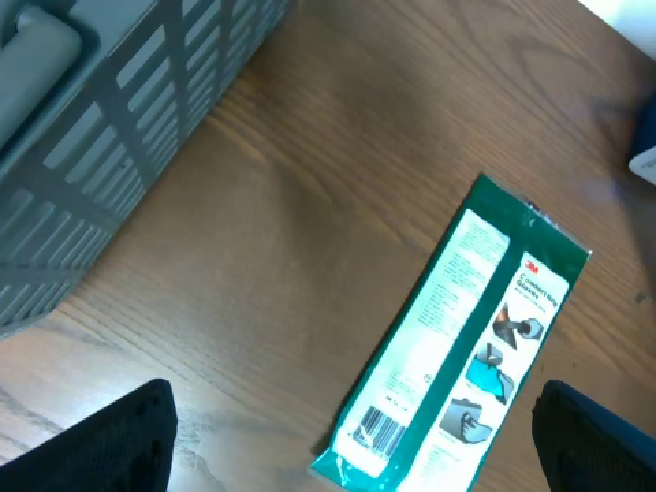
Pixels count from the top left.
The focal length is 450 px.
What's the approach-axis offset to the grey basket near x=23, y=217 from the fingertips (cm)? 6.5
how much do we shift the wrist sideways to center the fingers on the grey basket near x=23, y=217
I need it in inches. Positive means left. 4.4
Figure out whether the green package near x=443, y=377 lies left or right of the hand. right
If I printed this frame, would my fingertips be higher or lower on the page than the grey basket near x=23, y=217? lower
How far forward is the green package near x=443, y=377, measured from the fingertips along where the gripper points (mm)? 222
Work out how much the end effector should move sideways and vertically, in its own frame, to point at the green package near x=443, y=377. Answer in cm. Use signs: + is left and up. (-7.4, -19.6)
